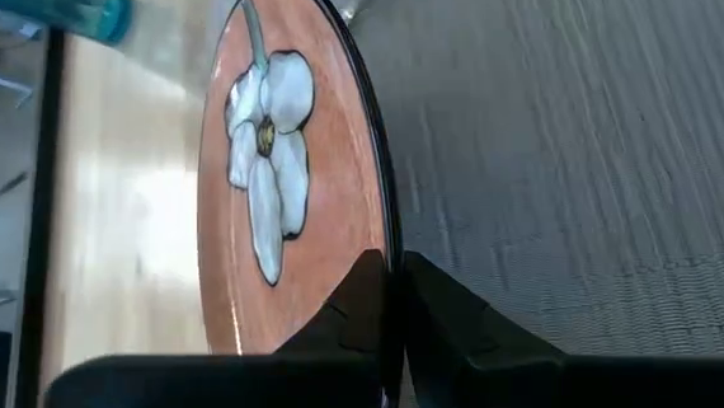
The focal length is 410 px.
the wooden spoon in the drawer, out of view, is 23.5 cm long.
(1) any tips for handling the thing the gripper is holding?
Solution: grip it gently but firmly by the rim and keep it steady, since it could chip or break if it's dropped.
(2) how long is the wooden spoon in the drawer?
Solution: the wooden spoon is 23.5 cm long.
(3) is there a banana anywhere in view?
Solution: no, there's no banana in view.
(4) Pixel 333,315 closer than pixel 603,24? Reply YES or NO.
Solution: YES
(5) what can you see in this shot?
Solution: there's an orange plate with a white flower on it, dark gripper fingers, a grey textured surface, a light wood-look surface and part of a teal object in the corner.
